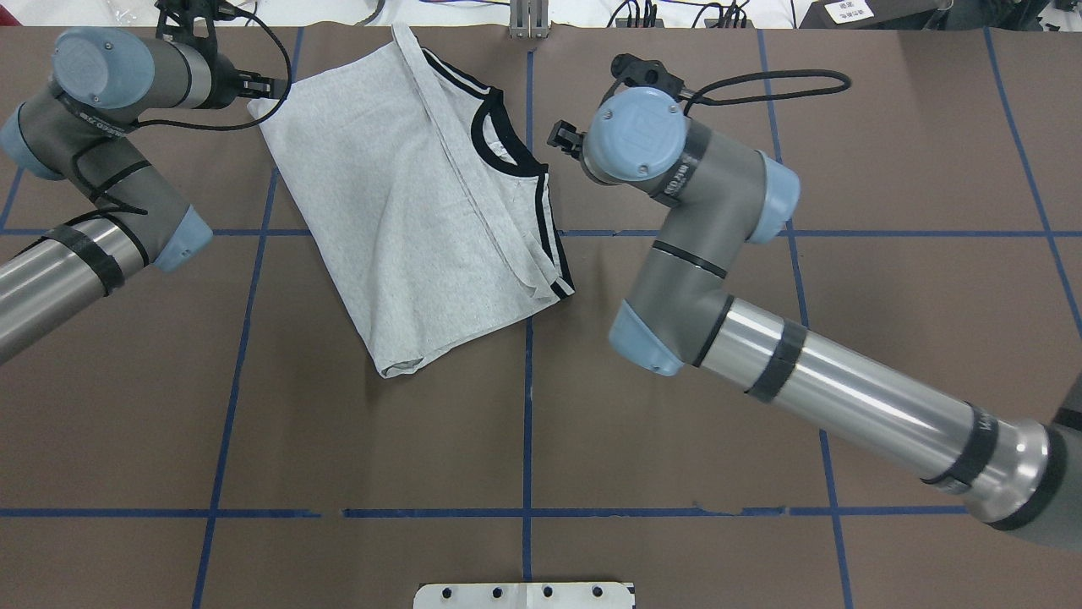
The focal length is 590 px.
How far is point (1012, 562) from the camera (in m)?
0.743
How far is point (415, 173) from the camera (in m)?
0.927
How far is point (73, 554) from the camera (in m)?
0.734
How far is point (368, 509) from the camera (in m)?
0.758
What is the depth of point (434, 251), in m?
0.884
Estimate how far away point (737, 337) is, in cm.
51.6
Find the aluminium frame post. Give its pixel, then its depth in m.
(528, 19), 0.991 m
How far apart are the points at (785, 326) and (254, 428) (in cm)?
67.4
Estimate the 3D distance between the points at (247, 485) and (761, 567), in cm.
66.1
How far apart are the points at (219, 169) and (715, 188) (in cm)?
78.9
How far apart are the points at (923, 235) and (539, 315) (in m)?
0.598
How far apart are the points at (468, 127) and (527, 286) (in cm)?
30.4
